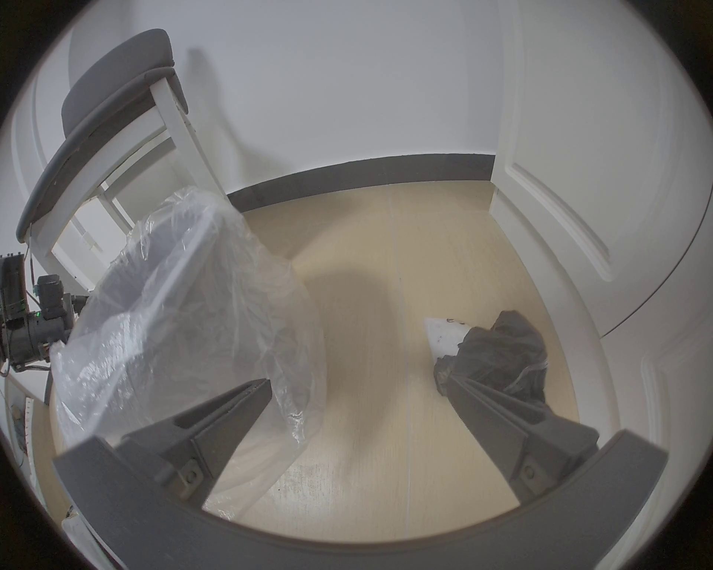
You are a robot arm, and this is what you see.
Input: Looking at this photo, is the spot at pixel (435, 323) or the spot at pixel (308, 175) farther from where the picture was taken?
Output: The spot at pixel (308, 175).
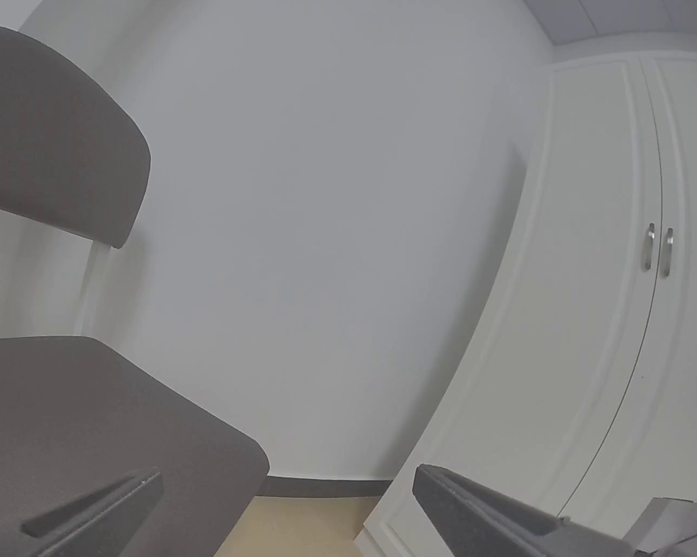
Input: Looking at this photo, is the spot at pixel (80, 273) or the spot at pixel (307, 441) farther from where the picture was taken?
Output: The spot at pixel (307, 441).
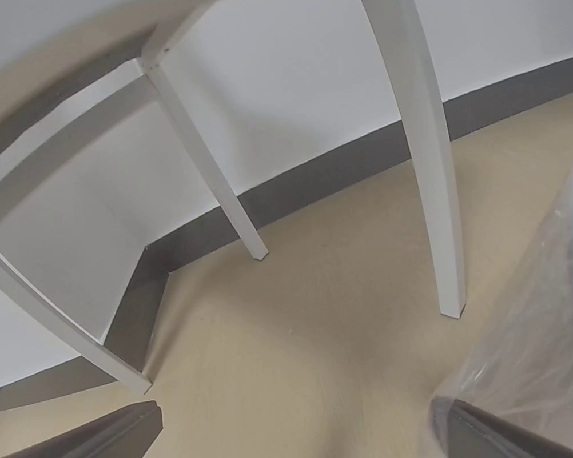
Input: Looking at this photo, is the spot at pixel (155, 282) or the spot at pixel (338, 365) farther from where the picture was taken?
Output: The spot at pixel (155, 282).
